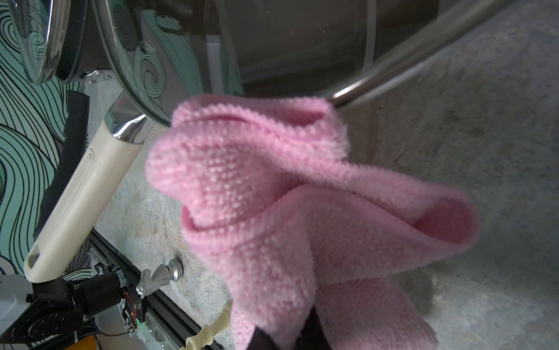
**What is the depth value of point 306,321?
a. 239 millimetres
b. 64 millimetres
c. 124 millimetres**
b

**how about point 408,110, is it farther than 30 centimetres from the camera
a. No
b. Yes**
a

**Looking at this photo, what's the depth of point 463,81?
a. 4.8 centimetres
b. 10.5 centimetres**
b

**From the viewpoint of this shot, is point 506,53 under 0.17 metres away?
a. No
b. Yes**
b

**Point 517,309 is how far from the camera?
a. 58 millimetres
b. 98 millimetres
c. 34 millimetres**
b

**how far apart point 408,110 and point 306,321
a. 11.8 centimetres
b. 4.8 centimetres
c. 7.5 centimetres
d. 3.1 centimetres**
a

